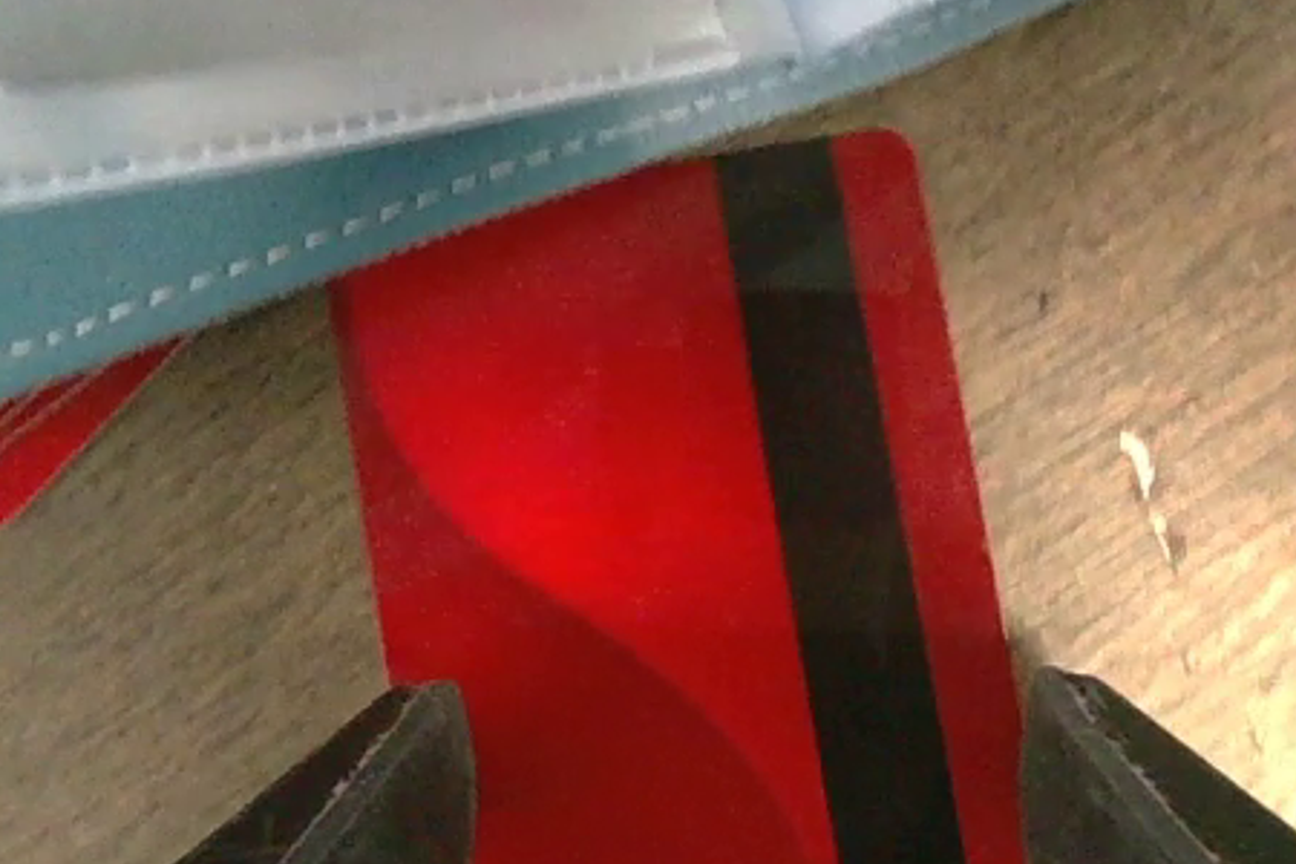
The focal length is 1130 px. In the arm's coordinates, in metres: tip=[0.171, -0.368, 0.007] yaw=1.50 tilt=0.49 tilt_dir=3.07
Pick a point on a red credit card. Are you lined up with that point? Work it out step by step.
Red credit card: pixel (675, 516)
Where the gripper would land: (747, 739)
Offset right in the image ≈ -0.005 m
Offset up in the image ≈ 0.019 m
Image right, in the arm's axes = (cos(yaw), sin(yaw)) = (cos(1.50), sin(1.50)) = (0.071, 0.997)
Image up, in the arm's axes = (-sin(yaw), cos(yaw)) = (-0.997, 0.071)
Move = offset right × image right + offset up × image up = -0.005 × (0.071, 0.997) + 0.019 × (-0.997, 0.071) = (-0.019, -0.004) m
Goal = tip + move = (0.171, -0.368) + (-0.019, -0.004) = (0.152, -0.372) m
Distance to move = √((-0.019)² + (-0.004)²) = 0.019 m
Lined up (within 0.02 m)? 0.019 < 0.02, so yes
